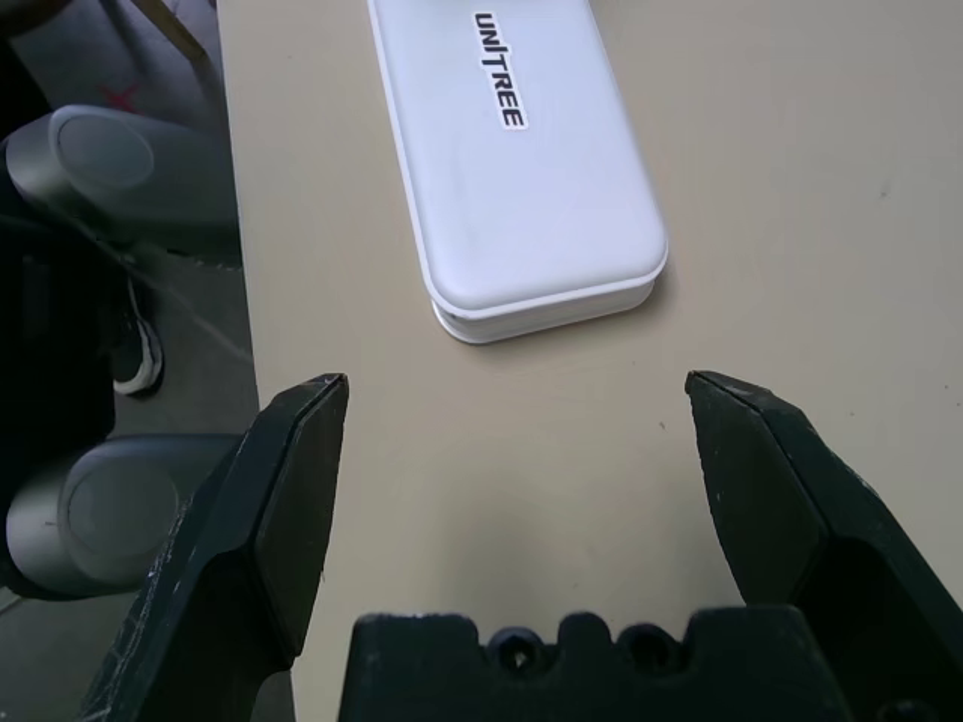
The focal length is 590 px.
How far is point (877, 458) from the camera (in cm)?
20.8
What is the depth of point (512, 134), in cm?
21.7
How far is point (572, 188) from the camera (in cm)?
21.2
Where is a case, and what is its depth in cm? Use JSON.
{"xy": [512, 164], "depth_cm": 21.3}
